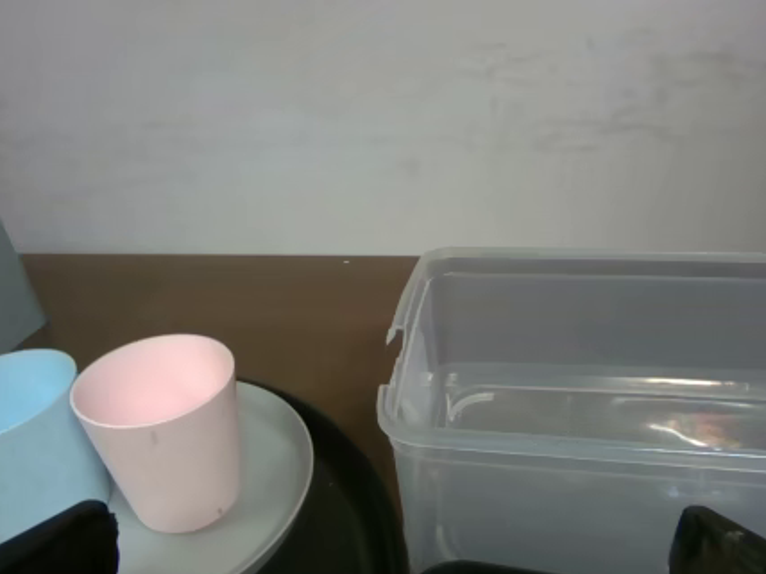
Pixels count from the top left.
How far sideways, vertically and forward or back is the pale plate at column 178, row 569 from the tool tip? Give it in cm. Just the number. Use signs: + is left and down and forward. 10.6, 16.1, 13.7
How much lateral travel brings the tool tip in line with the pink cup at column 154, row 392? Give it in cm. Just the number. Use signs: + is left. 11.7
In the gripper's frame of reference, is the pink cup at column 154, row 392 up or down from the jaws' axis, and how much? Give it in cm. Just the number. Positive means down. 8.0
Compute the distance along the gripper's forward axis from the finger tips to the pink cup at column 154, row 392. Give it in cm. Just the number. 17.2
